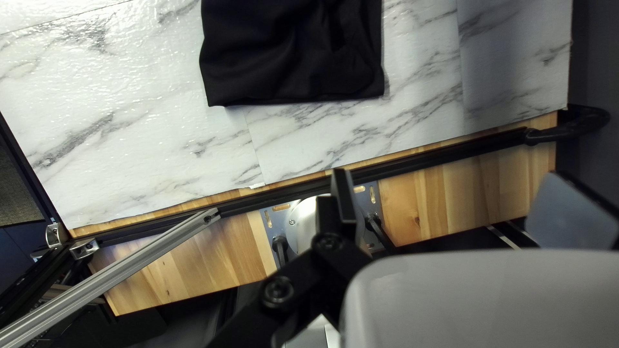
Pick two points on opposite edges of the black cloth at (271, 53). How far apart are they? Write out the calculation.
True size: about 23.3 cm
Opposite edges: (200, 53), (380, 53)
Size in the image = 380 - 200 = 180 px
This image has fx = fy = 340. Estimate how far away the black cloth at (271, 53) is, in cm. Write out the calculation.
Distance = focal length * true size / size in the image = 340 * 23.3 / 180 = 44.0 cm
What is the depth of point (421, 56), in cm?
45.9
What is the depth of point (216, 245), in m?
0.547
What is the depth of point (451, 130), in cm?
49.9
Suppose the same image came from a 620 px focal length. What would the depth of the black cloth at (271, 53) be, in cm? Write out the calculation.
Distance = focal length * true size / size in the image = 620 * 23.3 / 180 = 80.3 cm
